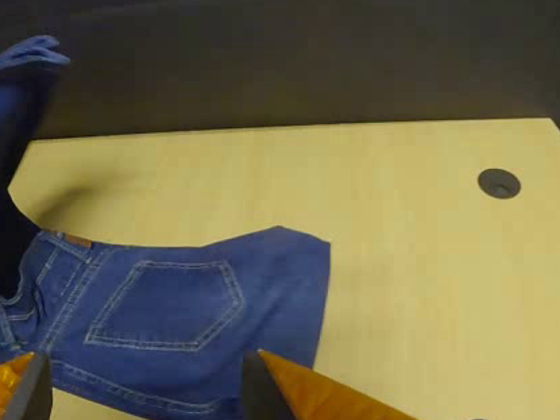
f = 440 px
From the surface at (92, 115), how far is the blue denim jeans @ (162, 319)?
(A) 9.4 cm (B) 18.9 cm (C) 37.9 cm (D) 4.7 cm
C
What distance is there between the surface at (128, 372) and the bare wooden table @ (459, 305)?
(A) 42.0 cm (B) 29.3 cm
B
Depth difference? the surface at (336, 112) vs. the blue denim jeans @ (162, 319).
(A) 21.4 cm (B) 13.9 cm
A
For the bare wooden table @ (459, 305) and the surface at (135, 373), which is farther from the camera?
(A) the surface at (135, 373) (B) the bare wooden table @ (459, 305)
B
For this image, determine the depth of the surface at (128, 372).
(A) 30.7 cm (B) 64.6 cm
A
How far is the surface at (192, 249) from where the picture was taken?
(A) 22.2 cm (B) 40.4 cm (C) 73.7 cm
B
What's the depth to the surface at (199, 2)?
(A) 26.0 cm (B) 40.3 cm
B
